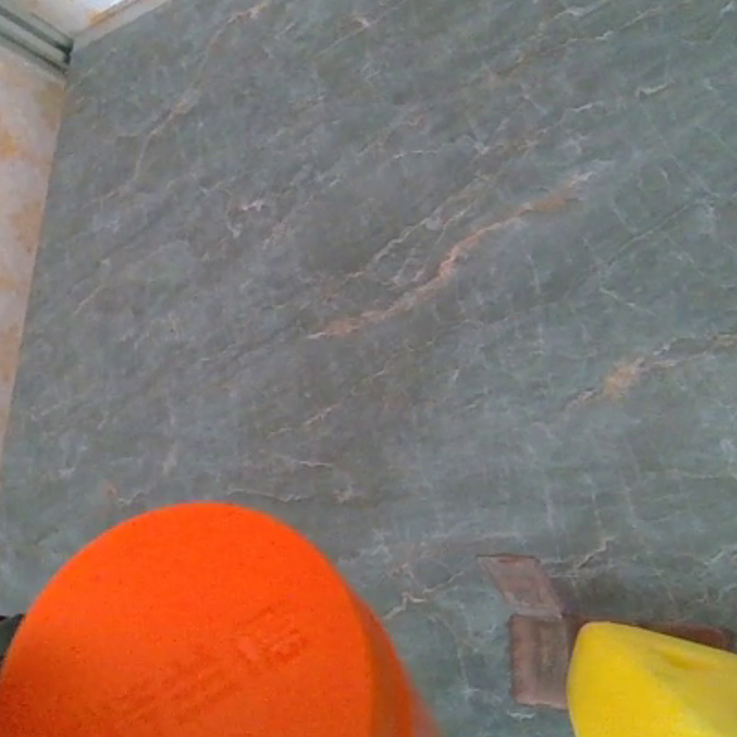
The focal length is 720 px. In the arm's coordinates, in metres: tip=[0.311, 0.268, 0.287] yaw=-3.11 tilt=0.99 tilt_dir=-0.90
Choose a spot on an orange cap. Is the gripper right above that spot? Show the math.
Orange cap: pixel (201, 682)
Where the gripper would land: (274, 657)
Error right in the image ≈ 0.001 m
Error up in the image ≈ -0.002 m
Image right, in the arm's axes = (cos(yaw), sin(yaw)) = (cos(-3.11), sin(-3.11)) = (-1.000, -0.032)
Image up, in the arm's axes = (-sin(yaw), cos(yaw)) = (0.032, -1.000)
Move = error right × image right + error up × image up = 0.001 × (-1.000, -0.032) + (-0.002) × (0.032, -1.000) = (-0.001, 0.002) m
Goal = tip + move = (0.311, 0.268) + (-0.001, 0.002) = (0.310, 0.270) m
Distance to move = √((-0.001)² + 0.002²) = 0.002 m
Lined up (within 0.02 m)? 0.002 < 0.02, so yes
